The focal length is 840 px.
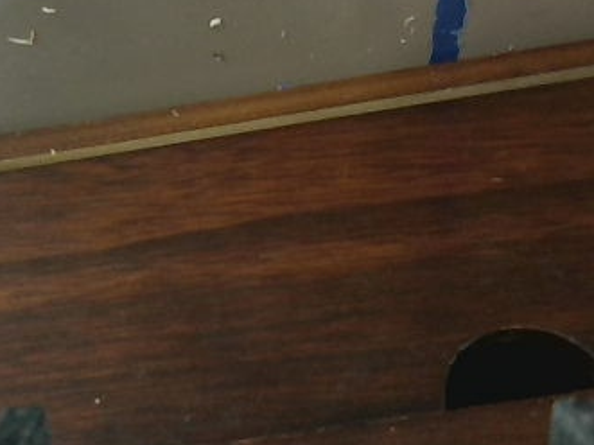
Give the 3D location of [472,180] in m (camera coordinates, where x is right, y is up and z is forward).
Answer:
(0.050, 0.012, 0.243)

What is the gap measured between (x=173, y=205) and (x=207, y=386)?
0.059m

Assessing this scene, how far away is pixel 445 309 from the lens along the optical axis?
0.218 metres

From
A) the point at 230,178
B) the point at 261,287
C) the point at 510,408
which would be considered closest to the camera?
the point at 510,408

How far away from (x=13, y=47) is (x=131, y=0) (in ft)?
0.128

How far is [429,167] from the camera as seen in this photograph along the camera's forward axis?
247mm

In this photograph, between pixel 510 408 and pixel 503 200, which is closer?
pixel 510 408

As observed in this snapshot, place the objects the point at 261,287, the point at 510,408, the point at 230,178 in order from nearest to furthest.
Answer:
the point at 510,408
the point at 261,287
the point at 230,178

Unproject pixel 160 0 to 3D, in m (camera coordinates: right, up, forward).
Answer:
(-0.039, 0.063, 0.236)

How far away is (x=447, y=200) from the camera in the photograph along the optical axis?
9.43 inches

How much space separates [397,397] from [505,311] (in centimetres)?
3.7

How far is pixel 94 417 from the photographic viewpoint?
20.5 cm

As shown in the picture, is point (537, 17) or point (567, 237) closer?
point (567, 237)

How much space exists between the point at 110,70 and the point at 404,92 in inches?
3.59

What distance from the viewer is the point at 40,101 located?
0.257m

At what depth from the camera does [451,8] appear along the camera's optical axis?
9.95 inches

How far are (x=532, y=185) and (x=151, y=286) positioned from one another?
11.0 centimetres

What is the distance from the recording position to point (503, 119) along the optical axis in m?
0.256

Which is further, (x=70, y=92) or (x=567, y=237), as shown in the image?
(x=70, y=92)

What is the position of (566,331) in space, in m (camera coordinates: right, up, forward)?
(0.066, -0.027, 0.213)

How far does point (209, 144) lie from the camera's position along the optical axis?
0.257 meters

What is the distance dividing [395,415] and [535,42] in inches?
5.21

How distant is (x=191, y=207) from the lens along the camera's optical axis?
0.796 feet
